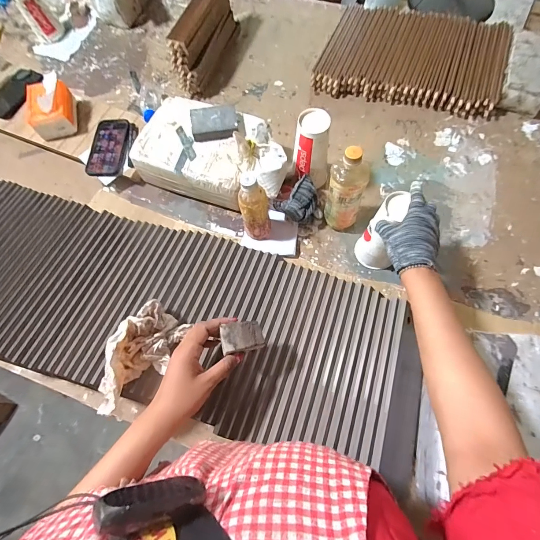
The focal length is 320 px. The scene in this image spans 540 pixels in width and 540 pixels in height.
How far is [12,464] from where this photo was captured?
1.394 m

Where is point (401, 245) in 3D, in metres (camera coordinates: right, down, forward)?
(0.198, -0.037, 0.479)

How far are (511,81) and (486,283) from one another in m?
0.511

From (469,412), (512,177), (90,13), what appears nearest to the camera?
(469,412)

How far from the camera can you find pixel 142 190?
79.0 cm

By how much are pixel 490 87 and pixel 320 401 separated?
0.851m

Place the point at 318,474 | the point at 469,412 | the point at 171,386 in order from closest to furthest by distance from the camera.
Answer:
1. the point at 318,474
2. the point at 469,412
3. the point at 171,386

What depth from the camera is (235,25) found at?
94.0 centimetres

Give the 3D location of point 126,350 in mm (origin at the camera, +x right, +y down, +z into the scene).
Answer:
(-214, 119, 474)

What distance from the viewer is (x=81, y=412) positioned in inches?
57.19

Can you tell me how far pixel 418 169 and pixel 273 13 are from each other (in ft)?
2.219

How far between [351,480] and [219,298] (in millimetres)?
378

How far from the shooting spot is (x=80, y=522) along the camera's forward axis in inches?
8.19

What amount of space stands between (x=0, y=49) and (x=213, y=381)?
129.3 cm

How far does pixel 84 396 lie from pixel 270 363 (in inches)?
14.09

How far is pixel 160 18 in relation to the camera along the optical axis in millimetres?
994

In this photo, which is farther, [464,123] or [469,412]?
[464,123]

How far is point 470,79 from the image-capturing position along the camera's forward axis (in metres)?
0.793

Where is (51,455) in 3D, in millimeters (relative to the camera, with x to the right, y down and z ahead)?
(-965, 817, 1408)

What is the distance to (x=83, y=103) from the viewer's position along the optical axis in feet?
2.845

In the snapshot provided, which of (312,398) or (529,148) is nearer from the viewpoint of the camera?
(312,398)

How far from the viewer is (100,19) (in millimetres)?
1027

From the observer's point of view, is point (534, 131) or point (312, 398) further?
point (534, 131)
